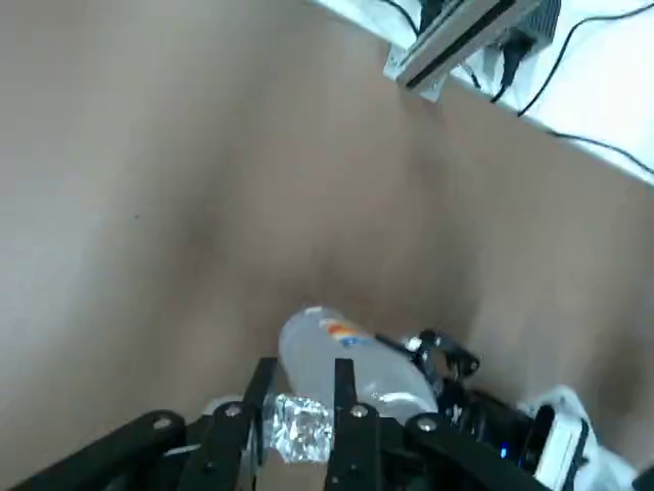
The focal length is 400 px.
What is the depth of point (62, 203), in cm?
40.1
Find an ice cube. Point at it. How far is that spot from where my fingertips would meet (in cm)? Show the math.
Where the fingertips would meet: pixel (307, 379), depth ~ 15.6 cm
Ice cube: pixel (298, 428), depth ~ 14.7 cm
Ahead = object depth - fingertip depth = 14.7 - 15.6 = -0.9 cm
Right of the fingertips ~ -0.3 cm
Down from the fingertips ~ 1.5 cm
Straight-line distance = sqrt(ahead**2 + right**2 + down**2) = sqrt((-0.9)**2 + (-0.3)**2 + 1.5**2) = 1.8 cm
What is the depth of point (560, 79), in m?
0.547
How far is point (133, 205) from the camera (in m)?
0.417
